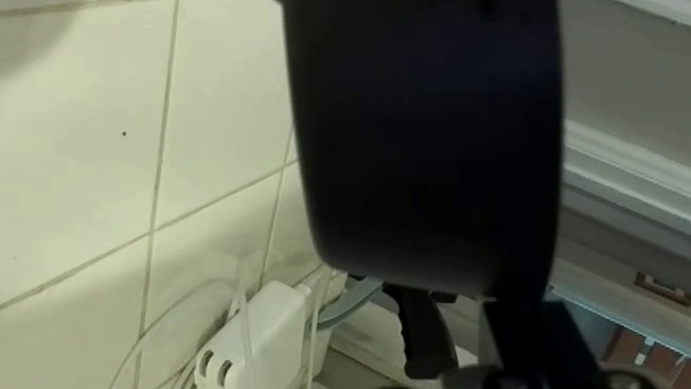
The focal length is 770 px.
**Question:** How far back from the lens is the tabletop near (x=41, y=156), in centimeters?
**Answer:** 29.7 cm

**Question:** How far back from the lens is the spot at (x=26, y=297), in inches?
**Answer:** 12.6 in

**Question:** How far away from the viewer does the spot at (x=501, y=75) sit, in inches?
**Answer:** 4.6 in

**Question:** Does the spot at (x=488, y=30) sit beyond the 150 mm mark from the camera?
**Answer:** No

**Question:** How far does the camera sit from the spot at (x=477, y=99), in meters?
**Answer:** 0.119 m

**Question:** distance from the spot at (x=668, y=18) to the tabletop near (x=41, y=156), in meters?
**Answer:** 1.280 m

